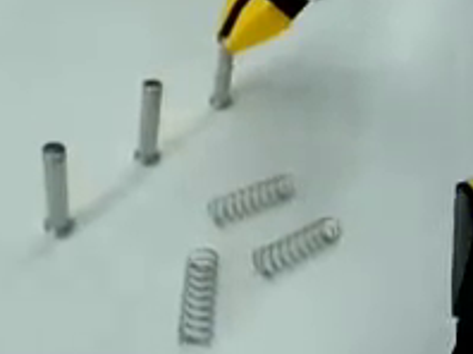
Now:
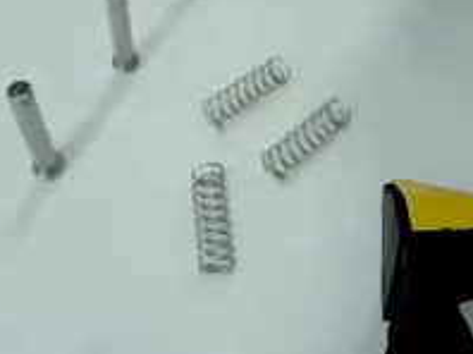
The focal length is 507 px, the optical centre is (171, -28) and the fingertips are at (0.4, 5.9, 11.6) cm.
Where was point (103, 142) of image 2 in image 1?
[113, 218]
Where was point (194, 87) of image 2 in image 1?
[205, 187]
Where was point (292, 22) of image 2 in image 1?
[305, 149]
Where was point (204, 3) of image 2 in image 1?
[228, 120]
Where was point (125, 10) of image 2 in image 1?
[157, 110]
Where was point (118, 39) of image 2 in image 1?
[144, 134]
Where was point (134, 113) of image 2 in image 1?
[146, 200]
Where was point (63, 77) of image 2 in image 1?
[89, 153]
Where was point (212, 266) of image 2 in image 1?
[192, 337]
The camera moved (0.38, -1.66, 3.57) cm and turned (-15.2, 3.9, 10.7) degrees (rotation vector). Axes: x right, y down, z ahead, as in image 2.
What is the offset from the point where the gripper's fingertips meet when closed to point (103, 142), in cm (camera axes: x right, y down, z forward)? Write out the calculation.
Same point in image 1: (113, 218)
Lens distortion: too large to triangulate
Depth by eye ≈ 25.0 cm
Right of the camera ≈ -3.5 cm
Down from the camera ≈ 8.8 cm
Offset = (right, down, depth) − fingertips = (-3.5, 8.8, 25.0) − (0.4, 5.9, 11.6) = (-3.9, 2.9, 13.4) cm
Would closing now pinch that exact spot? no
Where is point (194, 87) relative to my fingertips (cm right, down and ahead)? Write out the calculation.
Same point in image 1: (205, 187)
Lens distortion: too large to triangulate
Depth by eye ≈ 28.0 cm
Right of the camera ≈ 1.3 cm
Down from the camera ≈ 6.5 cm
Offset = (right, down, depth) − fingertips = (1.3, 6.5, 28.0) − (0.4, 5.9, 11.6) = (0.9, 0.6, 16.4) cm
Would closing now pinch that exact spot? no
